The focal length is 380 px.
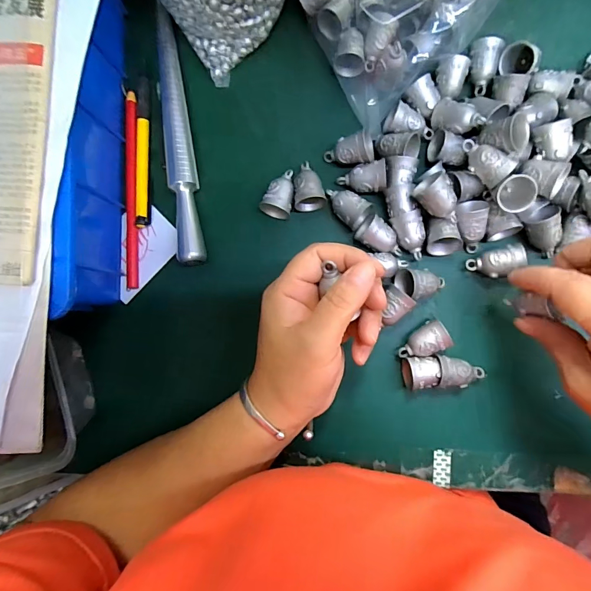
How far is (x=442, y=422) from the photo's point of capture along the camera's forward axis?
0.290m

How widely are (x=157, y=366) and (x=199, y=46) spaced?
26.6cm

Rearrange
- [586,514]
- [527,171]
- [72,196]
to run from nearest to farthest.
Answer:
1. [72,196]
2. [527,171]
3. [586,514]

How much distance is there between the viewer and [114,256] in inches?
11.87

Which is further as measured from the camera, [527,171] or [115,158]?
[115,158]

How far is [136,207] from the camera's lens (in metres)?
0.303

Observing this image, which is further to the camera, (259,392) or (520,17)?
(520,17)

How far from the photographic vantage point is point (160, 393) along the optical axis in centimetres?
32.1

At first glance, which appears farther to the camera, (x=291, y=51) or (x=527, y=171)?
(x=291, y=51)

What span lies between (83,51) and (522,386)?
1.236 ft

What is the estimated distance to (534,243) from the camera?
28.2cm

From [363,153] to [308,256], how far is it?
0.366 feet

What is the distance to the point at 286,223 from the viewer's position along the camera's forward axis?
30.5 centimetres

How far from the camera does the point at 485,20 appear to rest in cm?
30.0

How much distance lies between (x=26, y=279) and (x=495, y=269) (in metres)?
0.306

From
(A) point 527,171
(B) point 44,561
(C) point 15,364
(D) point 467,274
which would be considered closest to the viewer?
(B) point 44,561

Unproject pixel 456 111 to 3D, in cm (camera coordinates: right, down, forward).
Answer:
(11.9, -13.6, 27.9)

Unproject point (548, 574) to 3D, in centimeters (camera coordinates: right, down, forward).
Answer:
(12.5, 13.8, 18.8)

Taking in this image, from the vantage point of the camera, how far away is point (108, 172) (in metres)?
0.287

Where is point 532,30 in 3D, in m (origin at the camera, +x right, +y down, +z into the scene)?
(0.193, -0.216, 0.307)

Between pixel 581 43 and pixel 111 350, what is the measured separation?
46.1 cm

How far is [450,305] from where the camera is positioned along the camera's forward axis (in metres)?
0.298

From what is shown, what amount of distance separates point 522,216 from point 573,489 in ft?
0.675
